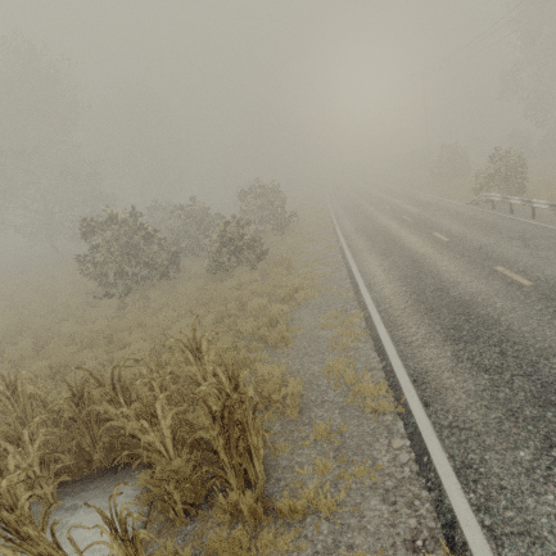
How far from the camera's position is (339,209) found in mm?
31437

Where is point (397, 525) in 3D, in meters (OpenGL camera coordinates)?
(1.30, -2.67, -4.35)

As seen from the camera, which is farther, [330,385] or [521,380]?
[330,385]

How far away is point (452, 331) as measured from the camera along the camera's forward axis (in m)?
7.84

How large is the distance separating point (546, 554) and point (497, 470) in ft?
3.37

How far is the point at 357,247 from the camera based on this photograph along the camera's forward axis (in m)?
17.3

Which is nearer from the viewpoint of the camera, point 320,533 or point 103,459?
point 320,533

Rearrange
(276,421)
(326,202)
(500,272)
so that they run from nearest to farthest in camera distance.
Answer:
1. (276,421)
2. (500,272)
3. (326,202)

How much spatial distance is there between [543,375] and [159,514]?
573cm

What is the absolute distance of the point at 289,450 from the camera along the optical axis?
5894 mm

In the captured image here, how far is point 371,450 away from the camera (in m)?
5.56

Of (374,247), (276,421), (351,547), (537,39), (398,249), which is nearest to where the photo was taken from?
(351,547)

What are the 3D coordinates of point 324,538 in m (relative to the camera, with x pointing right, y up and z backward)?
(0.52, -2.82, -4.44)

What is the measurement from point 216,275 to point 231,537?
41.6 feet

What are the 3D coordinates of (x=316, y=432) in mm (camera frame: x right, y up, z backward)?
(608, -2342, -6232)

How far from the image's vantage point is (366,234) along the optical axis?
1945 cm

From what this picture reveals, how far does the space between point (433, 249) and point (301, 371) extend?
26.6 ft

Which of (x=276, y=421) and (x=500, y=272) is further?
(x=500, y=272)

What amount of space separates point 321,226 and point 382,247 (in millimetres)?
10155
